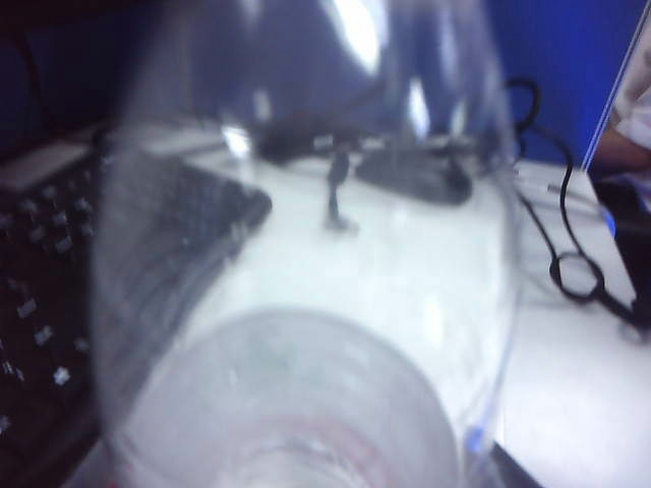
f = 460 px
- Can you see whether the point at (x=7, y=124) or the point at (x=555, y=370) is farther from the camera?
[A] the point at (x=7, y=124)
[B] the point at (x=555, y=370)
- [A]
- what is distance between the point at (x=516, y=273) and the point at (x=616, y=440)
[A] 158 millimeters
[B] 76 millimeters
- [A]
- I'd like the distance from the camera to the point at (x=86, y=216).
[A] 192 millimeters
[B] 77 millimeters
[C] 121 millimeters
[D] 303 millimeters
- [D]
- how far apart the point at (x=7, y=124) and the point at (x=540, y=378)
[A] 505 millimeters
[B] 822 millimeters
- [A]
